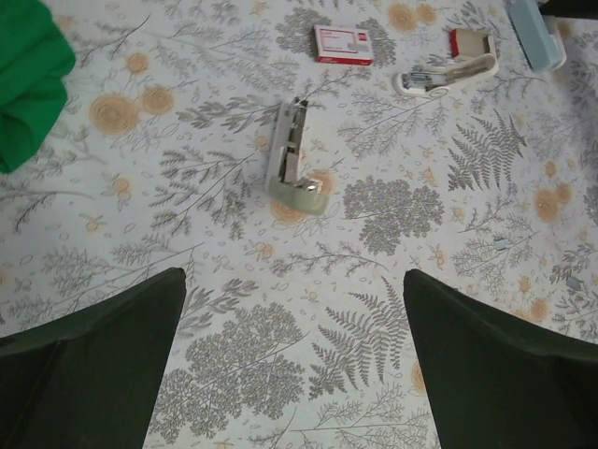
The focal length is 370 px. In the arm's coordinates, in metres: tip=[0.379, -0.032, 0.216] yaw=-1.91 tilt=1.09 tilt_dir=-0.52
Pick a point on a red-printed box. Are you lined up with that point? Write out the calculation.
Red-printed box: at (341, 46)
Going straight down, the gripper lands at: (223, 288)
Offset right in the picture ≈ 0.116 m
Offset up in the picture ≈ 0.264 m
Picture right, in the arm's axes = (cos(yaw), sin(yaw)) = (cos(-1.91), sin(-1.91)) = (-0.333, -0.943)
Picture up, in the arm's axes = (-sin(yaw), cos(yaw)) = (0.943, -0.333)
Move = offset right × picture right + offset up × picture up = 0.116 × (-0.333, -0.943) + 0.264 × (0.943, -0.333) = (0.210, -0.197) m
Target = tip + move = (0.379, -0.032) + (0.210, -0.197) = (0.589, -0.229) m
Length of the move = √(0.210² + (-0.197)²) = 0.288 m
Lined up (within 0.02 m)? 0.288 ≥ 0.02, so no
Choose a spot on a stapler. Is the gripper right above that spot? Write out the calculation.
Stapler: at (300, 194)
Going straight down, the gripper lands at: (223, 288)
Offset right in the picture ≈ 0.035 m
Offset up in the picture ≈ 0.061 m
Picture right, in the arm's axes = (cos(yaw), sin(yaw)) = (cos(-1.91), sin(-1.91)) = (-0.333, -0.943)
Picture up, in the arm's axes = (-sin(yaw), cos(yaw)) = (0.943, -0.333)
Move = offset right × picture right + offset up × picture up = 0.035 × (-0.333, -0.943) + 0.061 × (0.943, -0.333) = (0.046, -0.053) m
Target = tip + move = (0.379, -0.032) + (0.046, -0.053) = (0.425, -0.085) m
Length of the move = √(0.046² + (-0.053)²) = 0.070 m
Lined up (within 0.02 m)? 0.070 ≥ 0.02, so no
